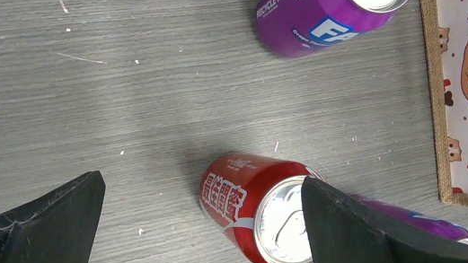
The approach-axis offset between the TCP and the red can at (247, 206) is 0.011 m.
Relative to the jaws, the side-to-side position of the red can at (247, 206) is 0.025 m right.
